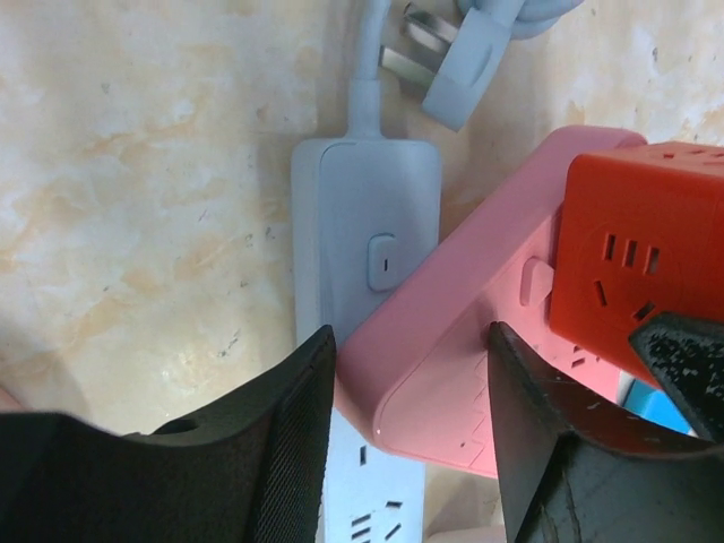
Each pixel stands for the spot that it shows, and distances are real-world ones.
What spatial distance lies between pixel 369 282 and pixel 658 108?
0.581 feet

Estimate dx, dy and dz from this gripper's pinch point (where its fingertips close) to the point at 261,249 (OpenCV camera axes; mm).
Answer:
(-49, -27, 22)

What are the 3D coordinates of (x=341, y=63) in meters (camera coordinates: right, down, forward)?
(-0.006, -0.068, 0.161)

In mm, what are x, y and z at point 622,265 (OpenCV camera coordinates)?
(70, -2, 125)

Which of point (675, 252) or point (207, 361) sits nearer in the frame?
point (675, 252)

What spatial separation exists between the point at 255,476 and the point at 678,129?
0.260 meters

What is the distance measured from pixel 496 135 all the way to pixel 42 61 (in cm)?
14.8

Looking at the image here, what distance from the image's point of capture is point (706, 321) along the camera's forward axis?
106 millimetres

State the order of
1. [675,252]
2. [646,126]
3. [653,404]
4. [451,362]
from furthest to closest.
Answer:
[653,404], [646,126], [451,362], [675,252]

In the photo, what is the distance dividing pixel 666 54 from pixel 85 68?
0.235 m

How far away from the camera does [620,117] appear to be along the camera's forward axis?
0.703 feet

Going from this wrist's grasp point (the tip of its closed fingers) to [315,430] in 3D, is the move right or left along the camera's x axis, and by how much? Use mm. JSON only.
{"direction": "left", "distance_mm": 26}

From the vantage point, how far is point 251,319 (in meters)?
0.177

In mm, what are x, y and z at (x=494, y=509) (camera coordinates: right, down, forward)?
(73, 131, 262)

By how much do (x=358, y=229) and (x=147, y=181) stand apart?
64 mm

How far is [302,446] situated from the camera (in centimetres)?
9.5

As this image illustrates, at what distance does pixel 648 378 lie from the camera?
4.88 inches

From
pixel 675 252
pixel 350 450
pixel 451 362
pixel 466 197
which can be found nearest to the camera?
pixel 675 252

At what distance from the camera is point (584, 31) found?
19.4 cm

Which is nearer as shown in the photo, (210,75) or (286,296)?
(210,75)

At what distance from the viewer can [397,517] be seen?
19.2 centimetres

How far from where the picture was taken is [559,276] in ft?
0.476

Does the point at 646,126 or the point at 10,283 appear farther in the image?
the point at 646,126

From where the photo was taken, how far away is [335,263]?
0.488 feet

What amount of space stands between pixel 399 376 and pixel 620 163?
81mm

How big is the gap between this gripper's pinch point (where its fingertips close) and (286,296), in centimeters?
5.3

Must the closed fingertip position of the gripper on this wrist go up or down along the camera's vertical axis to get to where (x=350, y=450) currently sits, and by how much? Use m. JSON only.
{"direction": "down", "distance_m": 0.043}
